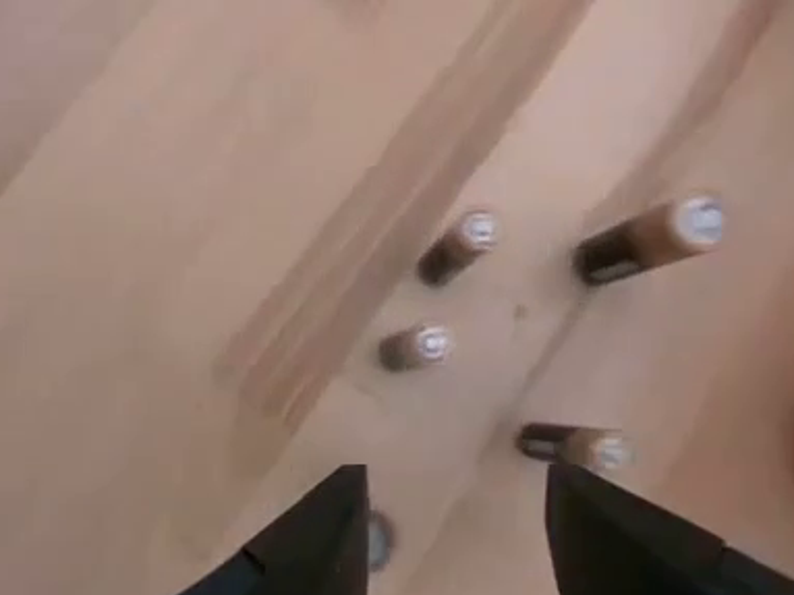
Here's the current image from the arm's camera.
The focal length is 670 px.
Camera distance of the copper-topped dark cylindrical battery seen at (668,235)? Looks like 5.6 in.
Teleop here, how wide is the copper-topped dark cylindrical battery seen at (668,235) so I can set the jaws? I'd put it at 0.5 in.
